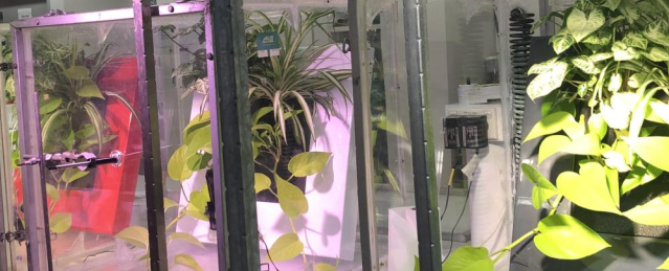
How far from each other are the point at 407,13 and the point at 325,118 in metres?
0.69

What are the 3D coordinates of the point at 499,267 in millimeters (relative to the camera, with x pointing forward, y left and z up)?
(1794, -316, -254)

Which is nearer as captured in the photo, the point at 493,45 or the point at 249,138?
the point at 249,138

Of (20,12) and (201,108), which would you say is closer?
(201,108)

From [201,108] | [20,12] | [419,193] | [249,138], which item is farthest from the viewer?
[20,12]

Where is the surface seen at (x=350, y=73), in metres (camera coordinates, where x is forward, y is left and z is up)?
(2.18, -0.04, 0.14)

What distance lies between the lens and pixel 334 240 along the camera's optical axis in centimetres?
232

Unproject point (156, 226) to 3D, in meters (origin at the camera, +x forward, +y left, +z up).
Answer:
(2.04, 0.40, -0.20)

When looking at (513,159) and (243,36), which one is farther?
(513,159)

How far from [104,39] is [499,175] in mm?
994

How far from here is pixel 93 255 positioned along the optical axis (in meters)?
2.30

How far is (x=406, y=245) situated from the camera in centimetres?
194

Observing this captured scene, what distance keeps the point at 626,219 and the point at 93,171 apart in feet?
4.13

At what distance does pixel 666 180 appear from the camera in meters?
1.66

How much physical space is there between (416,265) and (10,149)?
1269 mm

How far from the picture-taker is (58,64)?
229 cm

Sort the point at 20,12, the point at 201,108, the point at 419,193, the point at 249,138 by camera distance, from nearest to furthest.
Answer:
1. the point at 249,138
2. the point at 419,193
3. the point at 201,108
4. the point at 20,12

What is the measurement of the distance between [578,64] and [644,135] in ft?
0.56

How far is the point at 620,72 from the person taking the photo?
169 cm

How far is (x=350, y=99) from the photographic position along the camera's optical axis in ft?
7.29

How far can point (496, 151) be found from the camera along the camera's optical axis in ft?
6.16

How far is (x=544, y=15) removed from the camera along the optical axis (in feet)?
5.83

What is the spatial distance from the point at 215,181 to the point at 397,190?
42 cm
